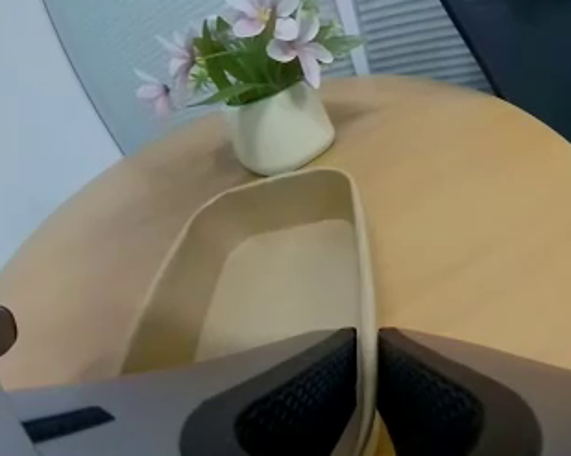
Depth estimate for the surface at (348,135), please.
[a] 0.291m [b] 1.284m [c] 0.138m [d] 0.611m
a
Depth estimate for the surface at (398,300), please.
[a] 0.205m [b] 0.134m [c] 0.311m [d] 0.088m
b
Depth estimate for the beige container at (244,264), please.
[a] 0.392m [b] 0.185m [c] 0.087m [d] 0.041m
b
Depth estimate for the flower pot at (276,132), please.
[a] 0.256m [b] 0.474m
a
